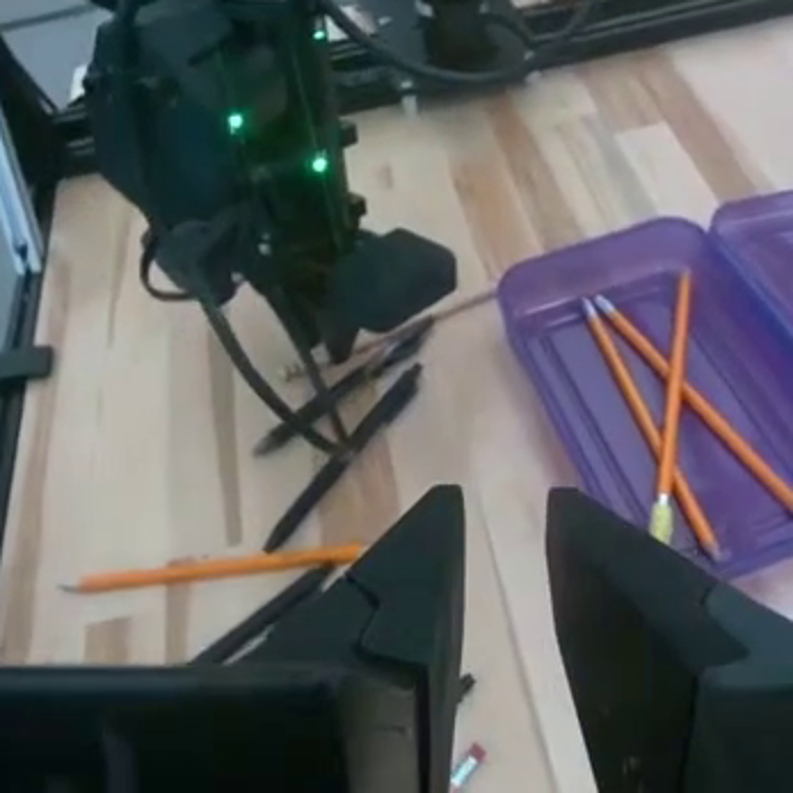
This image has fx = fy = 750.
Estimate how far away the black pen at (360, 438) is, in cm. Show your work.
Physical size ≈ 14.2 cm
Edges: (263, 549), (421, 369)
Size in pixels = √((421 − 263)² + (549 − 369)²) = 240 px
Depth = focal length × physical size / size in pixels = 750 × 14.2 / 240 = 44.4 cm
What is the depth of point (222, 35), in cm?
30.3
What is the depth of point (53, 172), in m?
0.623
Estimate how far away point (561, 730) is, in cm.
34.0
